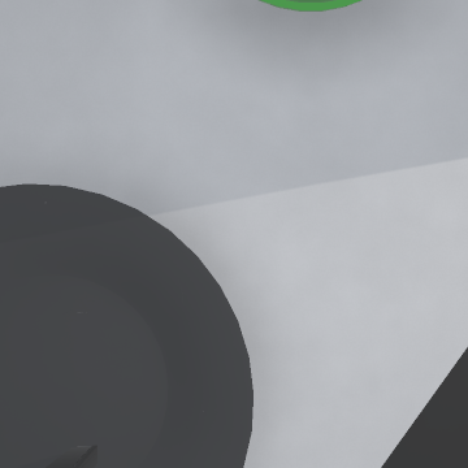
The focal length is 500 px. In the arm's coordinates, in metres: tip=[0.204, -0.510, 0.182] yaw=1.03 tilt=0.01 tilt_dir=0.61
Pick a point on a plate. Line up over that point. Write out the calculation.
Plate: pixel (50, 339)
Where the gripper would land: (282, 357)
Offset right in the picture ~ -0.110 m
Offset up in the picture ~ 0.010 m
Picture right, in the arm's axes = (cos(yaw), sin(yaw)) = (cos(1.03), sin(1.03)) = (0.515, 0.857)
Picture up, in the arm's axes = (-sin(yaw), cos(yaw)) = (-0.857, 0.515)
Move = offset right * picture right + offset up * picture up = -0.110 * (0.515, 0.857) + 0.010 * (-0.857, 0.515) = (-0.065, -0.089) m
Target = tip + move = (0.204, -0.510) + (-0.065, -0.089) = (0.139, -0.599) m
Length of the move = sqrt((-0.065)**2 + (-0.089)**2) = 0.110 m
Lined up before moving (within 0.02 m)? 0.110 >= 0.02, so no
